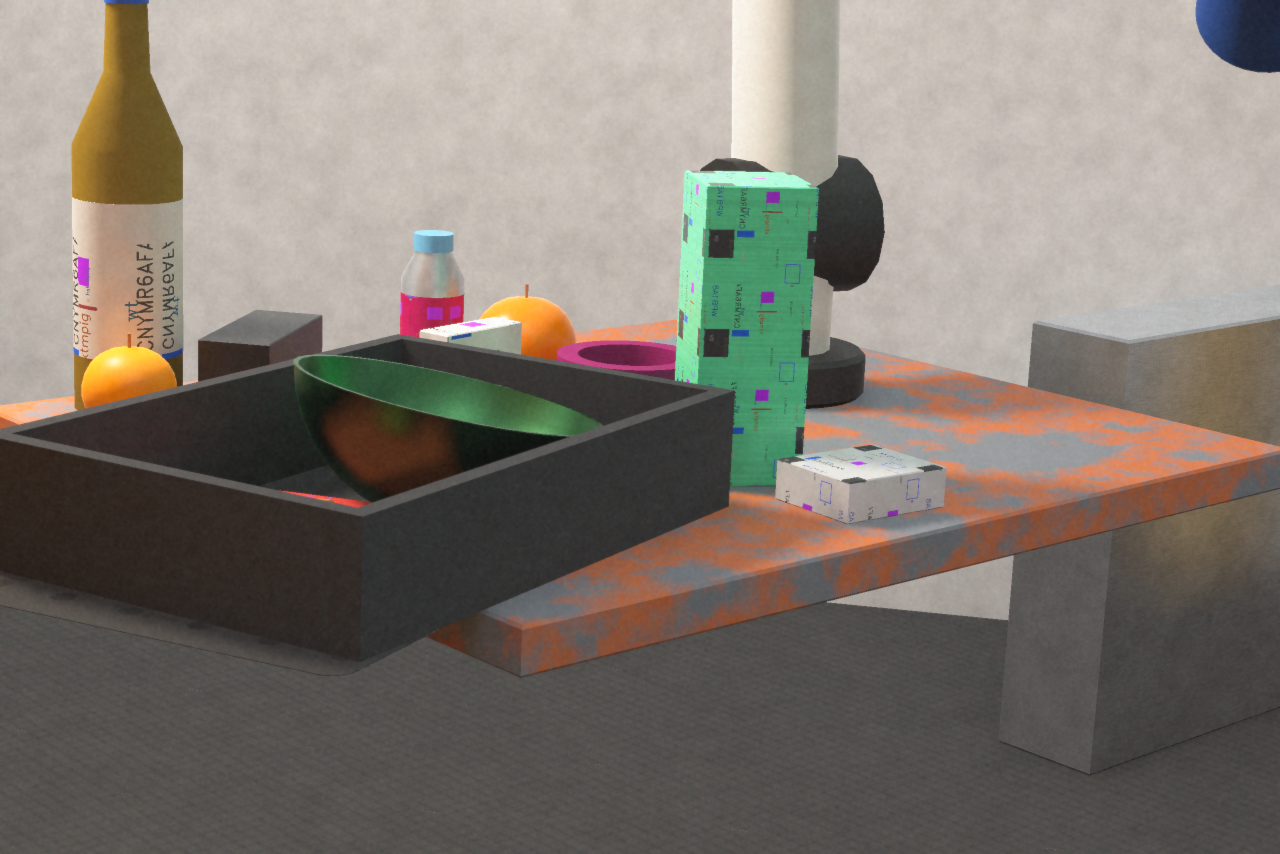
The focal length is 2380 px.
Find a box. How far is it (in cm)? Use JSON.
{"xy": [749, 307], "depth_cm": 152.1}
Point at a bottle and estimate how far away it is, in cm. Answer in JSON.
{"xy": [127, 207], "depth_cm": 162.8}
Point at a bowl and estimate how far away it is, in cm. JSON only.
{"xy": [415, 439], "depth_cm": 133.2}
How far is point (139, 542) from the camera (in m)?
1.244
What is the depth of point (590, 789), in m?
3.109
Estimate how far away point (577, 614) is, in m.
1.276
